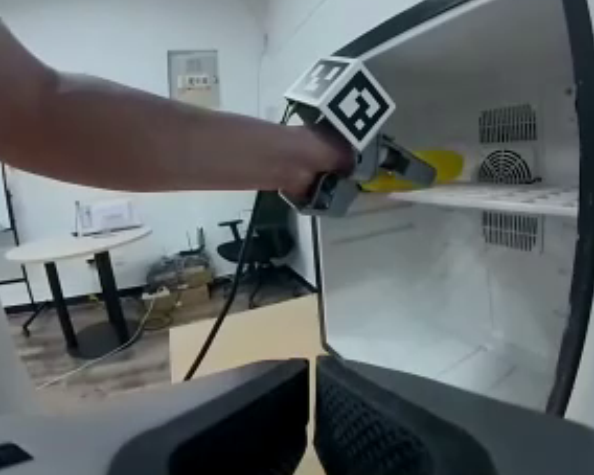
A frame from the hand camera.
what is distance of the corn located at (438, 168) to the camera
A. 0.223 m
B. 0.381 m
B
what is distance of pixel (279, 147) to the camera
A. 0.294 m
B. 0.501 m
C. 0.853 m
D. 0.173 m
A
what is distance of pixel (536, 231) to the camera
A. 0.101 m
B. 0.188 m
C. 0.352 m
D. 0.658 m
C
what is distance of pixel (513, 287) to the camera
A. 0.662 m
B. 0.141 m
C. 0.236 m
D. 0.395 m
D
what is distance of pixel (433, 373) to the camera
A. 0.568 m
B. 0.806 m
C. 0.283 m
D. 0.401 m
D
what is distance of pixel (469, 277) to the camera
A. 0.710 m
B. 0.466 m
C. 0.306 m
B
